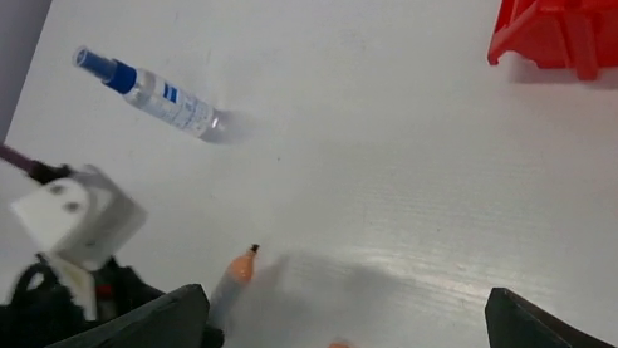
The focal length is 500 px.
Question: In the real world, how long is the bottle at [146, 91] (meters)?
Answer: 0.129

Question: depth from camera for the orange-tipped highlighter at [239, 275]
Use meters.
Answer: 0.396

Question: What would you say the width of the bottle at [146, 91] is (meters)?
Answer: 0.031

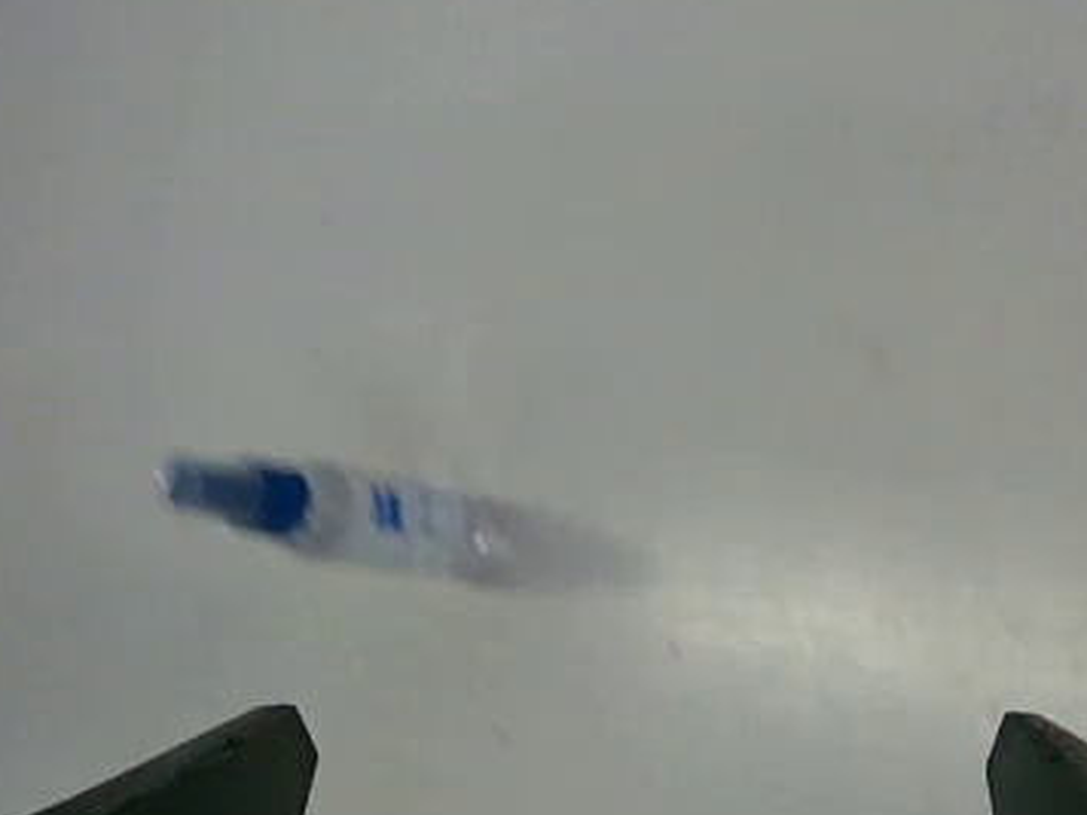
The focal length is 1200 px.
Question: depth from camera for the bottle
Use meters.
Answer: 0.365

